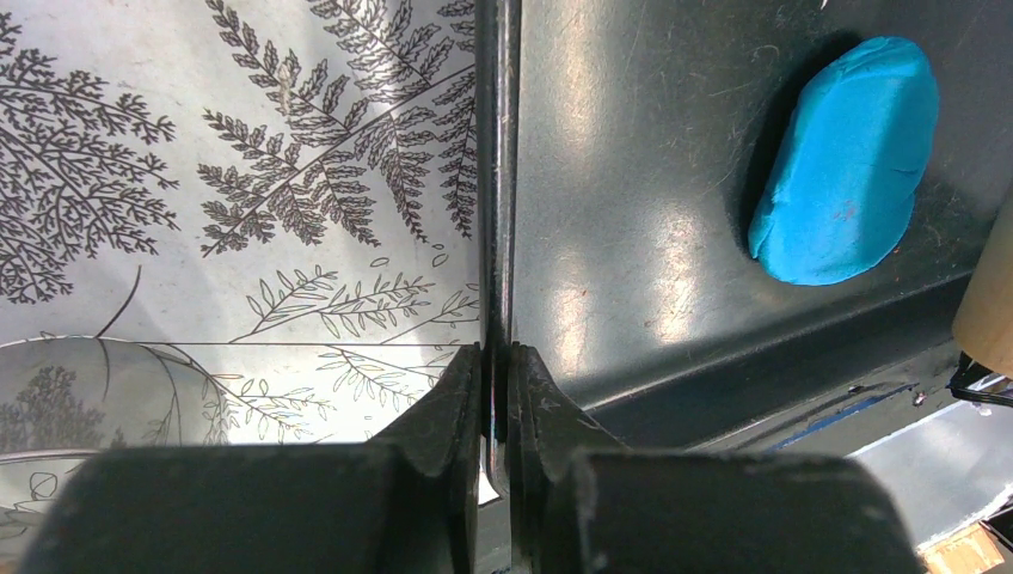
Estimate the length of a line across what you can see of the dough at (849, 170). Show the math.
Physical span ~ 7.8 cm
Opposite edges: (807, 284), (900, 37)
Apparent span = sqrt((900 - 807)**2 + (284 - 37)**2) = 264 px
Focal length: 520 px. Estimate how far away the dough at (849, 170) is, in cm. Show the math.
Depth = focal length * physical span / apparent span = 520 * 7.8 / 264 = 15.4 cm
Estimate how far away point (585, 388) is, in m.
0.20
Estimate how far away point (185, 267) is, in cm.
12.0
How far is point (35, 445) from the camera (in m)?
0.11
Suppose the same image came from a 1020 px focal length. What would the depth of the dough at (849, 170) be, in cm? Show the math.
Depth = focal length * physical span / apparent span = 1020 * 7.8 / 264 = 30.1 cm
